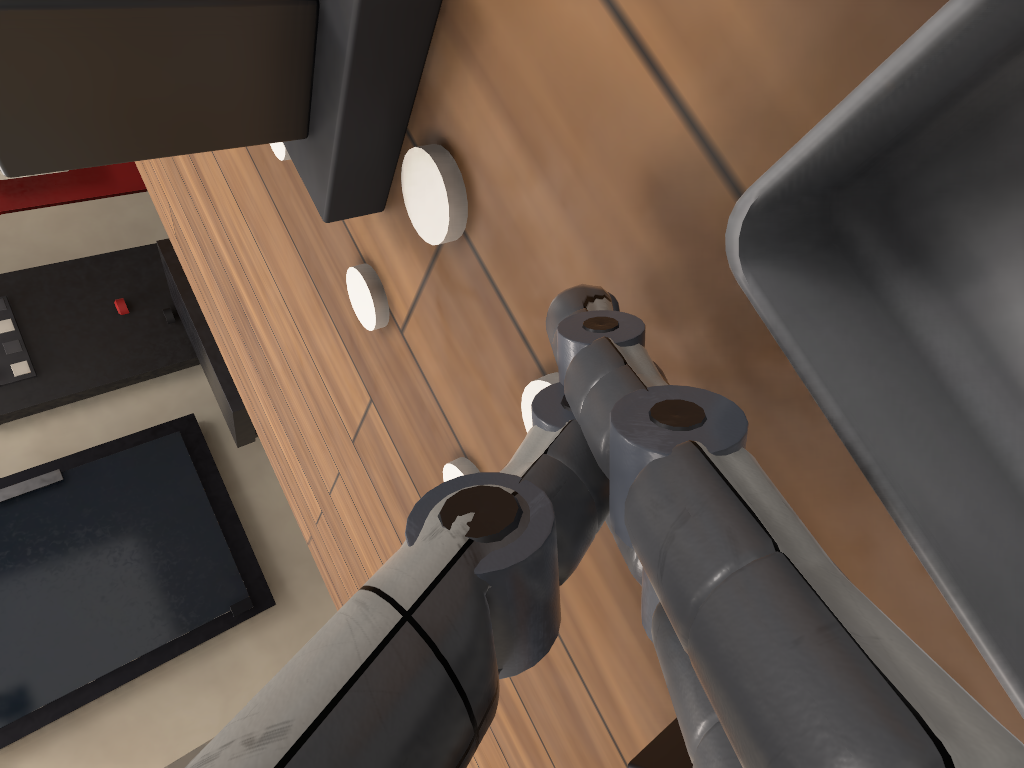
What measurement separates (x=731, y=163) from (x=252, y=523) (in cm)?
359.7

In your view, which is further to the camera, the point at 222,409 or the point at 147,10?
the point at 222,409

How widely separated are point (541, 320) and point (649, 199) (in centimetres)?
6.5

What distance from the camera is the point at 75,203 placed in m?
3.59

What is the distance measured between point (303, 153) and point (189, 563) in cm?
332.2

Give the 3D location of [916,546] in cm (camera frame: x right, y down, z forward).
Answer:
(5.7, 2.3, 8.2)

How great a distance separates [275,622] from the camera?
10.276ft

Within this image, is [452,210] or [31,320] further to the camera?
[31,320]

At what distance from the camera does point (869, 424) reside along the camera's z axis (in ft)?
0.28

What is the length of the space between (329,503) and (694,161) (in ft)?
2.04

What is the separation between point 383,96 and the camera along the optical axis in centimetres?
20.4

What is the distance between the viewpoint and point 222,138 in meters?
0.21

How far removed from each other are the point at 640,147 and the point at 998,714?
14.3cm

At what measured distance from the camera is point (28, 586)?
106.84 inches

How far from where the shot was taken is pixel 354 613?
6.4 cm

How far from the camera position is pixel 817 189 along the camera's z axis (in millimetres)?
93

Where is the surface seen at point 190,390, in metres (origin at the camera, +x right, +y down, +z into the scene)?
(-1.905, 0.039, 3.423)

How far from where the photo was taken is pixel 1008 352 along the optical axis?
0.299ft

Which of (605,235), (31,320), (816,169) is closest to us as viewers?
(816,169)

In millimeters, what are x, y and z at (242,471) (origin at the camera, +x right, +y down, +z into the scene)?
(-1567, 509, 3359)

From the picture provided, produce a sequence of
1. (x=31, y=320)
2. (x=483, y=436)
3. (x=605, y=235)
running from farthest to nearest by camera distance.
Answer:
(x=31, y=320)
(x=483, y=436)
(x=605, y=235)

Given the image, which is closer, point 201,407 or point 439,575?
point 439,575

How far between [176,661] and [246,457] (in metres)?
1.09
